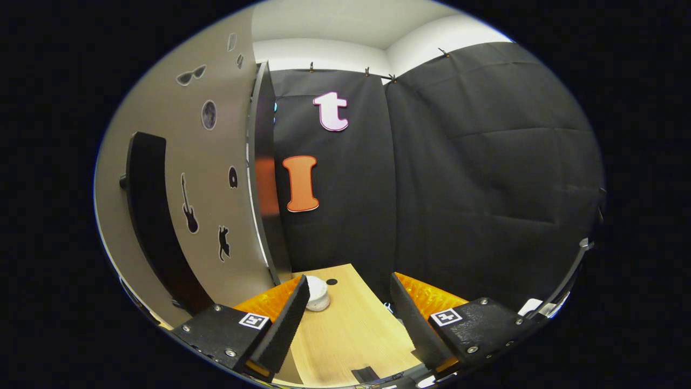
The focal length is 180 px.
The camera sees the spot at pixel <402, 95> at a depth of 16.4 in.
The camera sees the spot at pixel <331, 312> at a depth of 9.9 in.
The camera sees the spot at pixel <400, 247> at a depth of 19.1 in.
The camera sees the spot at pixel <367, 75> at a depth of 16.3 in.
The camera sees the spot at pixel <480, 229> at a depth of 10.6 in.
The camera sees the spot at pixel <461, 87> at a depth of 9.4 in.
